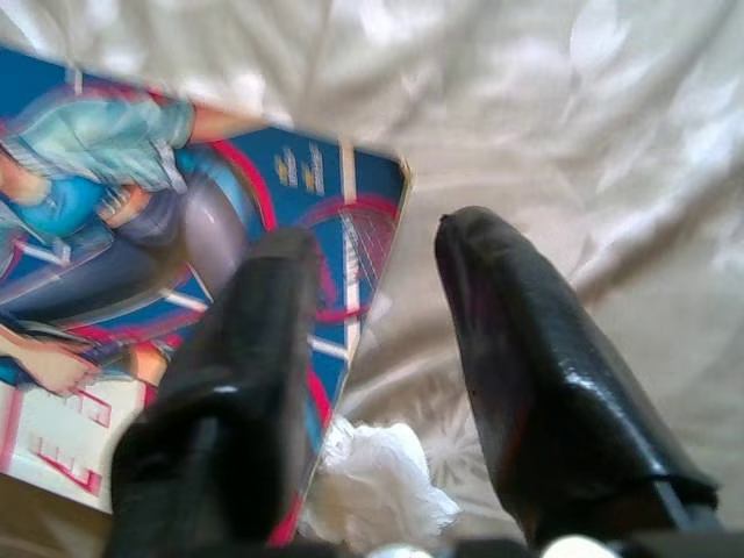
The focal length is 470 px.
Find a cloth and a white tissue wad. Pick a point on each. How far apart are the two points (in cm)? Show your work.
Cloth: pixel (585, 119), depth ≈ 21.4 cm
White tissue wad: pixel (373, 496), depth ≈ 17.0 cm
Difference in the image plane ≈ 18.0 cm
Depth difference = 21.4 - 17.0 = 4.4 cm
Total distance = sqrt(difference in the image plane^2 + depth difference^2) = sqrt(18.0^2 + 4.4^2) = 18.5 cm
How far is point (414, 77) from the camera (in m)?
0.212
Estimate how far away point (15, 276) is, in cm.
17.6
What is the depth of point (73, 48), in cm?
20.7
